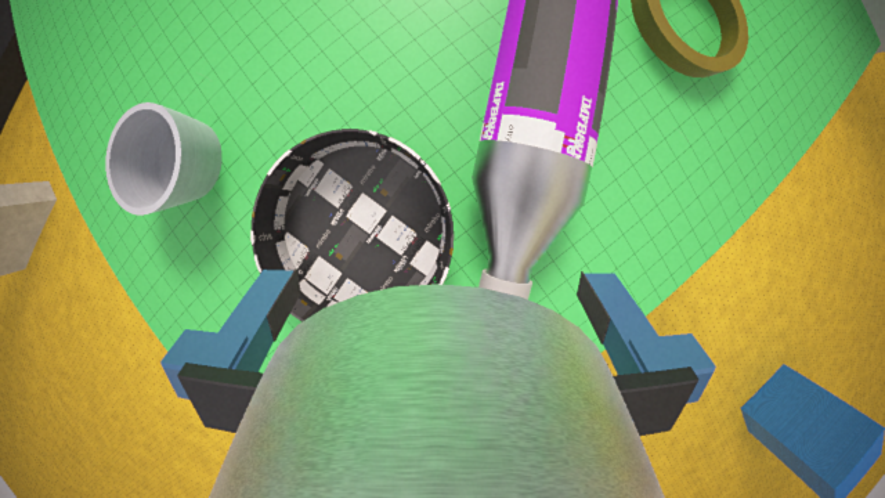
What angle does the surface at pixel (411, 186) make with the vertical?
90°.
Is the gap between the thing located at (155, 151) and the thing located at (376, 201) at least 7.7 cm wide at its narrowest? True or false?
False.
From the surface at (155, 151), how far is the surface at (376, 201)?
17.4 cm.
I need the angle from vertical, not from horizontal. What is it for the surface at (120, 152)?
4°.
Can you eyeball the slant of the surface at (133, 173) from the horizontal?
85°.
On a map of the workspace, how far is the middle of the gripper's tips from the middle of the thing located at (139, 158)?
19.1 cm.
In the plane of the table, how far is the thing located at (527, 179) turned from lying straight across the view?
78°.
